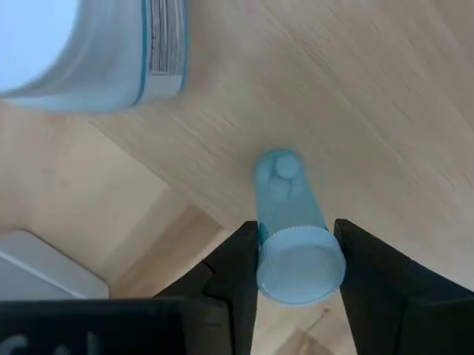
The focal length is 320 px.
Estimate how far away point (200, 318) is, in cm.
4.6
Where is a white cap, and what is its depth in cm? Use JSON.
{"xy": [302, 259], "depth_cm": 8.5}
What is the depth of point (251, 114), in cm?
13.9
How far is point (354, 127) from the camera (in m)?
0.141
